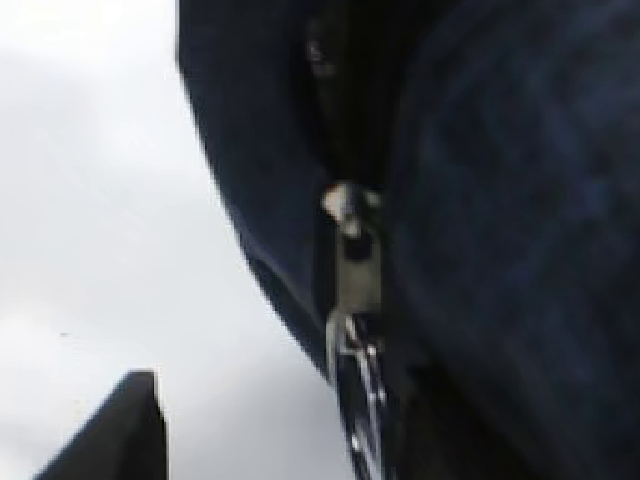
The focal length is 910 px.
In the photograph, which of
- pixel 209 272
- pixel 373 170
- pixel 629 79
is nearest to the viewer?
pixel 629 79

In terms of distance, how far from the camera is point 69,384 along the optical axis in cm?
26.7

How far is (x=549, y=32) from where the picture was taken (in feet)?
0.257

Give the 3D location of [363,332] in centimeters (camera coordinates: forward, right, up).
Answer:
(11.9, 0.6, -1.2)

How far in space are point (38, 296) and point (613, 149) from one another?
24.2 centimetres

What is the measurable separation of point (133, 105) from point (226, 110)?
214 mm

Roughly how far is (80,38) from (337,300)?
26.4 cm

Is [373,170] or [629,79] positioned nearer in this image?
[629,79]

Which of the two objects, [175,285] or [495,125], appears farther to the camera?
[175,285]

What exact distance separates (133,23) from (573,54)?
0.295 metres

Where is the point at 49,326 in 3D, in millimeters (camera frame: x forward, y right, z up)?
(280, -84, -27)

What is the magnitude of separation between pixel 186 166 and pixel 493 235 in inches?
8.87

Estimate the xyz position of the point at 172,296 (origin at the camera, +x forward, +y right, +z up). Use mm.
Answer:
(275, -45, -17)

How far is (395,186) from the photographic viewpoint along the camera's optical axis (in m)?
0.099

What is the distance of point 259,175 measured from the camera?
0.120 metres

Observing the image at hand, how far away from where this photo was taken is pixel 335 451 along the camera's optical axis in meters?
0.236

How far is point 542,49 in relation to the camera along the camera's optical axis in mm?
79

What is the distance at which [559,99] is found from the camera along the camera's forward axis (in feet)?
0.255

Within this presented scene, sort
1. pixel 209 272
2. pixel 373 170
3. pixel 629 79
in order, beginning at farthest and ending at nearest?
pixel 209 272, pixel 373 170, pixel 629 79

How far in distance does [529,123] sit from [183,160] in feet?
0.762

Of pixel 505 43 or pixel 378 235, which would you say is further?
pixel 378 235

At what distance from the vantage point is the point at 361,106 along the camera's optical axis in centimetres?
10.3

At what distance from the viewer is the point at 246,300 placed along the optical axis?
266 mm
